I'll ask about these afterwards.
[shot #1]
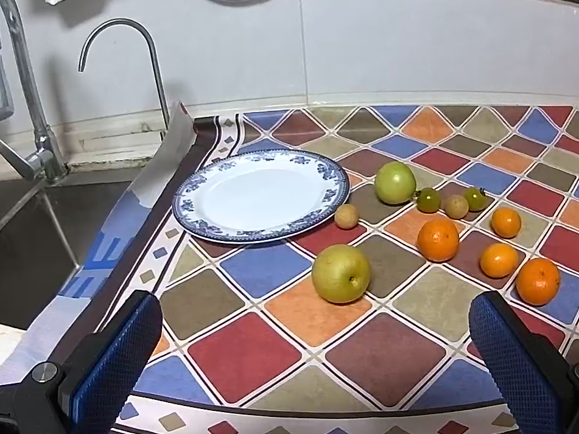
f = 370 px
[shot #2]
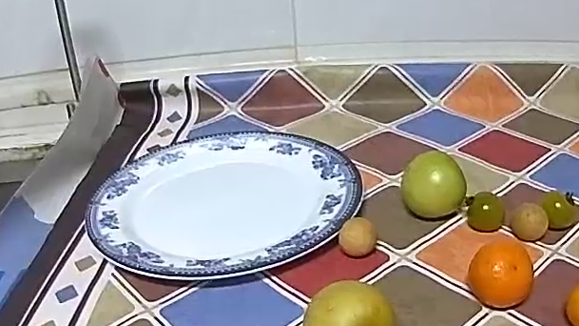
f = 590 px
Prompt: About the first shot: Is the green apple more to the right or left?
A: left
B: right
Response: B

